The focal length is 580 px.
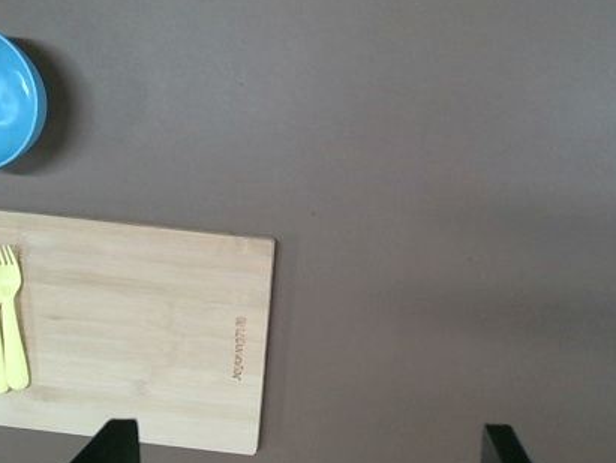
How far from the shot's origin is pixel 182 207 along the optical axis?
23.81 inches

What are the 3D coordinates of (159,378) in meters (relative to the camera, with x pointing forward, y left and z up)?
(0.624, 0.156, -0.155)

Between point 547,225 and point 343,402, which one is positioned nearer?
point 547,225

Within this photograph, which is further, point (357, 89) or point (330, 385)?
point (330, 385)

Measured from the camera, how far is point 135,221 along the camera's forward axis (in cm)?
61.1

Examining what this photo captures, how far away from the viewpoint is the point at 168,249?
1.968 ft

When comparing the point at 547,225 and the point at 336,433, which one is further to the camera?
the point at 336,433

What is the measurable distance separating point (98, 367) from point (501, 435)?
0.567 meters

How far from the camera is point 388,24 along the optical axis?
56.0 centimetres

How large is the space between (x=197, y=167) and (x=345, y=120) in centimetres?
15.7

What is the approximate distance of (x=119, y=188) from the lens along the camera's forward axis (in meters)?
0.607

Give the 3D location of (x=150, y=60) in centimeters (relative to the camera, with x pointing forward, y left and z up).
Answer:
(58.5, 15.4, 16.9)

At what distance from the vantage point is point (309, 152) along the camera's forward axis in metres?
0.586

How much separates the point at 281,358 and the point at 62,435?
0.261 meters

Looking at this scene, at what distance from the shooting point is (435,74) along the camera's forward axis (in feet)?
1.849

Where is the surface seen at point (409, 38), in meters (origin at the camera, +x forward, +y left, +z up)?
(0.560, -0.099, 0.188)

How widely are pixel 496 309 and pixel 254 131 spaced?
31.0 cm

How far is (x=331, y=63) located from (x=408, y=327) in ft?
0.919

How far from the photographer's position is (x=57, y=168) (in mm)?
610

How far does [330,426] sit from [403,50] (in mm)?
401

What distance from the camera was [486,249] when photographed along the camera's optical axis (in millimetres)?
586
